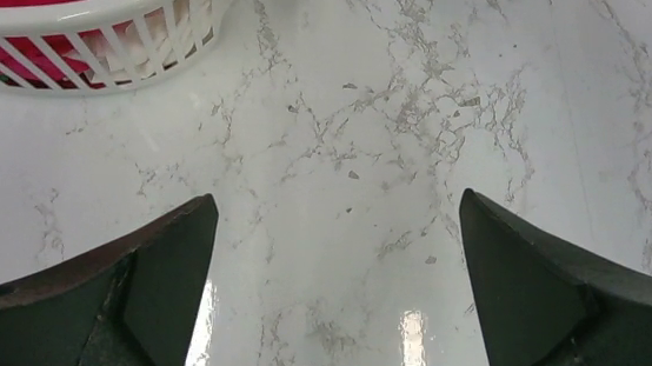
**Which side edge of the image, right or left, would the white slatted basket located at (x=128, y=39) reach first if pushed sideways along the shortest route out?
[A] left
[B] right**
[A] left

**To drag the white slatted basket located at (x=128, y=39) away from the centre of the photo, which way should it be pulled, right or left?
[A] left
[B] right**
[A] left

